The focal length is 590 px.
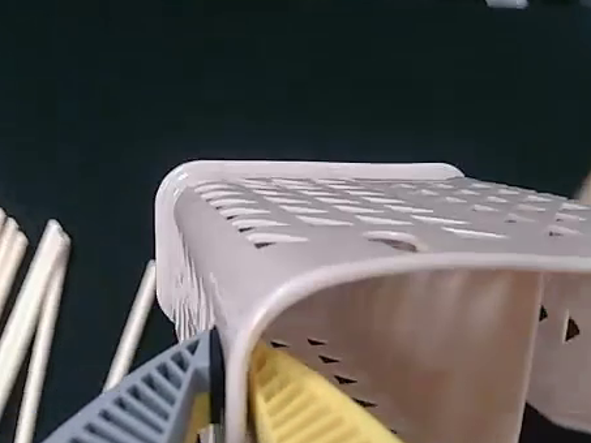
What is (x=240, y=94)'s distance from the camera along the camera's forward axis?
0.344m

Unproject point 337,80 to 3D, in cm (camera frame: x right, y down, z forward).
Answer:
(2.5, -8.4, 35.9)

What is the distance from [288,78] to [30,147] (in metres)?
0.151

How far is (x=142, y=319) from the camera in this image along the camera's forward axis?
27.5 centimetres

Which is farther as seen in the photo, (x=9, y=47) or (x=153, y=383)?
(x=9, y=47)

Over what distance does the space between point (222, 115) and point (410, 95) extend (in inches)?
4.42

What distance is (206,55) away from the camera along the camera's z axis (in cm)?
35.3

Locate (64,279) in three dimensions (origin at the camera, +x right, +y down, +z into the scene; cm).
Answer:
(-11.1, 2.8, 27.9)

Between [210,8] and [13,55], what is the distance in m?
0.120

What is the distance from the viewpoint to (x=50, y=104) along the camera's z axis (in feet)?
1.056

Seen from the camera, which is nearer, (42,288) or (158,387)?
(158,387)

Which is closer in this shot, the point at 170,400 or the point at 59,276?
the point at 170,400

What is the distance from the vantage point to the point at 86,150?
312 millimetres

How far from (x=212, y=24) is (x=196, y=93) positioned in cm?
5.3

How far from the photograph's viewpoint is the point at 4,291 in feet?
0.888

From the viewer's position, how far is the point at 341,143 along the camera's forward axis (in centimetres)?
33.8

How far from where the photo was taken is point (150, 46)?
351 mm
